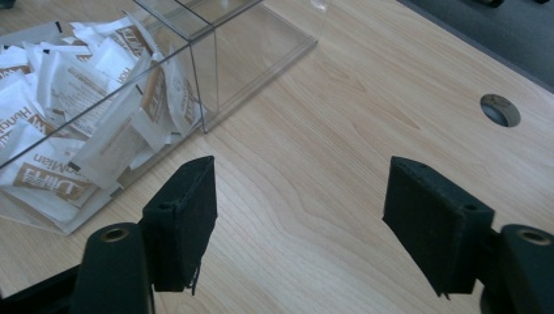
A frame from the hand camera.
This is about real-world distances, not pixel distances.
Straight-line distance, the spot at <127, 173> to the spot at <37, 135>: 63 mm.
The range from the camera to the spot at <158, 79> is 215 mm.
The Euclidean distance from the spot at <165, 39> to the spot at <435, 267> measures 243 mm.
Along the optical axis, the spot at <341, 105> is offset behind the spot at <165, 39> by 75 mm.
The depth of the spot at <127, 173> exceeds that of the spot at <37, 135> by 47 mm.
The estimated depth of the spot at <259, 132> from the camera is 279 mm.
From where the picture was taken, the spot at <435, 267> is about 76 mm away.
